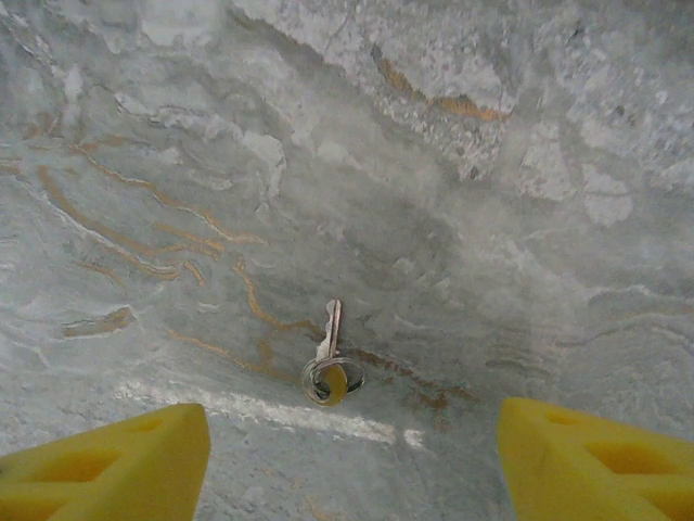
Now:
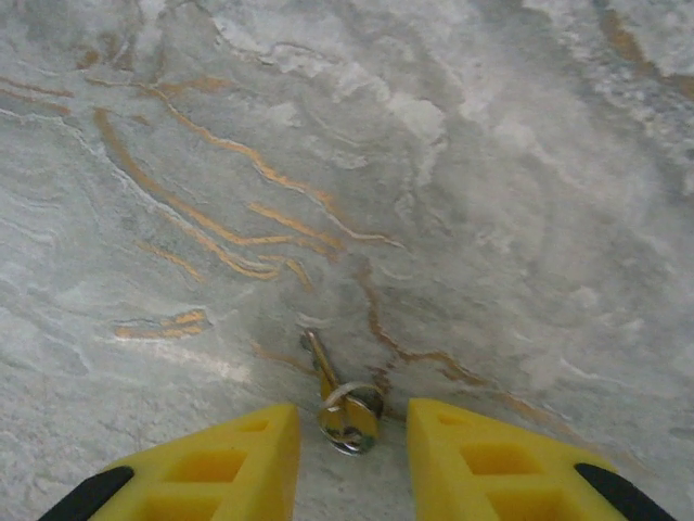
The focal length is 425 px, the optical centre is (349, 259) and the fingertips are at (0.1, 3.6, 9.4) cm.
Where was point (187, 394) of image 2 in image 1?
[122, 376]
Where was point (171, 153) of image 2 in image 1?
[95, 193]
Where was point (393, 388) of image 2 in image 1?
[273, 353]
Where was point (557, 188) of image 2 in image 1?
[370, 186]
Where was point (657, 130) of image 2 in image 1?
[432, 137]
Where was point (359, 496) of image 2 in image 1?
[261, 446]
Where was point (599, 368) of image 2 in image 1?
[424, 320]
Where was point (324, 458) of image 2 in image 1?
[231, 417]
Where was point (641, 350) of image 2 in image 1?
[452, 301]
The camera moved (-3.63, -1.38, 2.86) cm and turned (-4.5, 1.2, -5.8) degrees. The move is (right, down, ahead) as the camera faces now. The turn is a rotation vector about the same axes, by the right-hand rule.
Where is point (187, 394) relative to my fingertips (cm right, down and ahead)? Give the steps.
In image 1: (122, 376)
Lens distortion: small
Without the rotation = (122, 376) rotated by (4.5, -1.2, 5.8) degrees = (105, 318)
Shift in x = 105 - 187 = -82 px
Pixels from centre = 105 - 349 = -244 px
Depth = (focal length * move right - pixels from centre * move ahead) / shift = (425 * (-3.63) - (-244) * 2.86) / (-82) = (-1542.75 - (-697.84)) / (-82) = -844.91 / (-82) = 10.3 cm
Right of the camera = (x - centre x) * depth / focal length = (187 - 349) * 10.3 / 425 = -3.9 cm
Down from the camera = (y - centre y) * depth / focal length = (394 - 259) * 10.3 / 425 = 3.3 cm
Offset = (right, down, depth) - fingertips = (-3.9, 3.3, 10.3) - (0.1, 3.6, 9.4) = (-4.0, -0.3, 0.9) cm
Would closing now pinch that exact spot? maybe
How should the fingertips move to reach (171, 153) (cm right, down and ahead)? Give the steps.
In image 1: (95, 193)
Lens distortion: small
Without the rotation = (95, 193) rotated by (4.5, -1.2, 5.8) degrees = (88, 130)
Shift in x = 88 - 171 = -83 px
Pixels from centre = 88 - 349 = -261 px
Depth = (focal length * move right - pixels from centre * move ahead) / shift = (425 * (-3.63) - (-261) * 2.86) / (-83) = (-1542.75 - (-746.46)) / (-83) = -796.29 / (-83) = 9.6 cm
Right of the camera = (x - centre x) * depth / focal length = (171 - 349) * 9.6 / 425 = -4.0 cm
Down from the camera = (y - centre y) * depth / focal length = (153 - 259) * 9.6 / 425 = -2.4 cm
Offset = (right, down, depth) - fingertips = (-4.0, -2.4, 9.6) - (0.1, 3.6, 9.4) = (-4.1, -6.0, 0.2) cm
Would closing now pinch that exact spot? no
